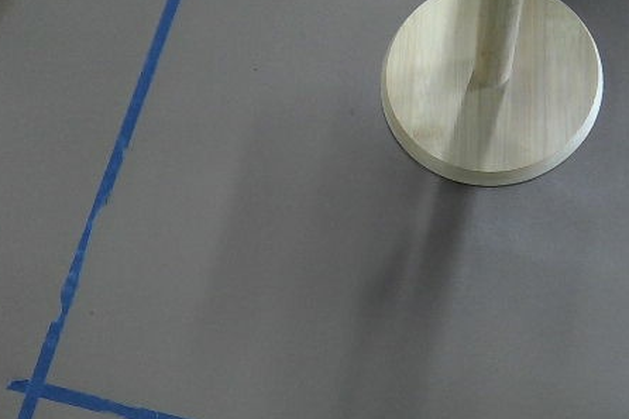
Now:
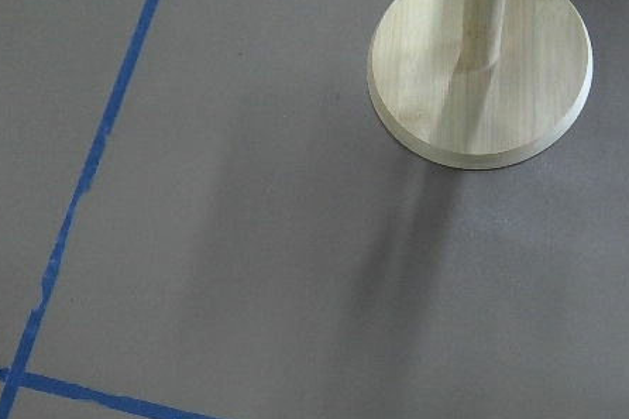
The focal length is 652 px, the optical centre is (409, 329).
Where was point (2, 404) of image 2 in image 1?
[22, 415]
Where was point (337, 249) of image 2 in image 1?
[352, 263]
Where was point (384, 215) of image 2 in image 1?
[397, 230]
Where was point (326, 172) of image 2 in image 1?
[340, 188]
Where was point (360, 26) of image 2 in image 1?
[373, 42]
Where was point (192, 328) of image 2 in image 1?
[209, 341]
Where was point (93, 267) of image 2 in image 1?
[111, 280]
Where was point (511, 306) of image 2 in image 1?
[522, 321]
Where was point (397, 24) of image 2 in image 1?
[410, 42]
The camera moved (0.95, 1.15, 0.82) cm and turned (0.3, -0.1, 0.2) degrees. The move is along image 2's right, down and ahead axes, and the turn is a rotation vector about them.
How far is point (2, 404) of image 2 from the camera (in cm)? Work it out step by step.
In image 1: (22, 415)
Lens distortion: small
Without the rotation = (22, 415) rotated by (-0.3, 0.1, -0.2) degrees = (24, 420)
Parallax in x = 24 − 2 = 22 px
Pixels from centre = 24 − 409 = -385 px
Depth = (focal length × move right − pixels from centre × move ahead) / parallax = (652 × 0.95 − (-385) × 0.82) / 22 = (619.4 − (-315.7)) / 22 = 935.1 / 22 = 42.5 cm
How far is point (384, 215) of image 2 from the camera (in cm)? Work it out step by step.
In image 1: (397, 230)
Lens distortion: small
Without the rotation = (397, 230) rotated by (-0.3, 0.1, -0.2) degrees = (398, 234)
Parallax in y = 234 − 215 = 19 px
Pixels from centre = 234 − 329 = -95 px
Depth = (focal length × move down − pixels from centre × move ahead) / parallax = (652 × 1.15 − (-95) × 0.82) / 19 = (749.8 − (-77.9)) / 19 = 827.7 / 19 = 43.6 cm
